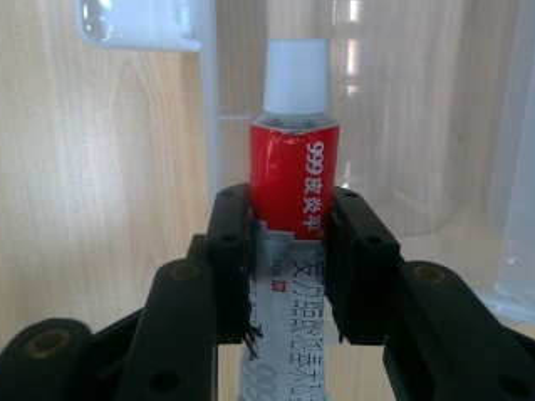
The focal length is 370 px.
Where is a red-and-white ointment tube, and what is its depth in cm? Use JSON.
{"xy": [292, 130], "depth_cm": 8.2}
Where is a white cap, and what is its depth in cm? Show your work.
Position in the image: (297, 56)
Edge pixels: (294, 113), (297, 40)
Span in the image = sqrt((297 - 294)**2 + (113 - 40)**2) = 73 px
Real span ~ 1.6 cm
Distance from the camera = focal length * real span / span in the image = 370 * 1.6 / 73 = 8.1 cm
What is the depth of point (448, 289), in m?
0.067
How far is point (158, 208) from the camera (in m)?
0.245
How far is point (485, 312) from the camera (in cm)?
6.1
